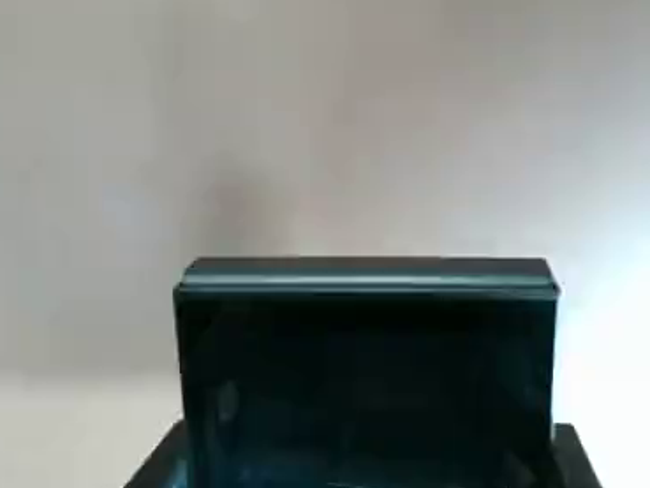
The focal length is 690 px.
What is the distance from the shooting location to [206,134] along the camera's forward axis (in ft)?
0.692

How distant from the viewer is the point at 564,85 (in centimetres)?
19.6

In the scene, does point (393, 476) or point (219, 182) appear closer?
point (393, 476)

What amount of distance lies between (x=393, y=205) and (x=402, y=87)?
0.036 metres

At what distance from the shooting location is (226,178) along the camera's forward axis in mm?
213

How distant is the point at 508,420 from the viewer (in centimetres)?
13.3

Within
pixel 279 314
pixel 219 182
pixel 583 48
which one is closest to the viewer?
pixel 279 314

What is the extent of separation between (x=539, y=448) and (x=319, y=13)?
0.442 feet

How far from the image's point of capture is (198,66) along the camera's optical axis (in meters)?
0.207

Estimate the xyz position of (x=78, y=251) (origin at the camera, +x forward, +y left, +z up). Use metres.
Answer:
(0.223, 0.075, -0.002)

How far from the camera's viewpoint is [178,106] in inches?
8.27

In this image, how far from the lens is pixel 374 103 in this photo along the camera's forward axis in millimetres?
204

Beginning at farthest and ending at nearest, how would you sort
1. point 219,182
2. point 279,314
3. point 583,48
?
point 219,182
point 583,48
point 279,314

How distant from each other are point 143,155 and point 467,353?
127mm

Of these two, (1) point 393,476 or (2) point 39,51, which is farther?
(2) point 39,51

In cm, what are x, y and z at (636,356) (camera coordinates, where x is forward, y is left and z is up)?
(21.2, -10.1, -3.7)

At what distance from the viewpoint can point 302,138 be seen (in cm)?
20.8

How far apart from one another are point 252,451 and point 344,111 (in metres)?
0.106

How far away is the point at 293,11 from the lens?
0.657ft

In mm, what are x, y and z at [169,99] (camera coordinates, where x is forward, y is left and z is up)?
(210, 46, 43)

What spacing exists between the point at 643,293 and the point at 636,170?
0.040 metres

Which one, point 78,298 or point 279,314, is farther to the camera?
point 78,298

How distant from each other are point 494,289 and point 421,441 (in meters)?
0.034
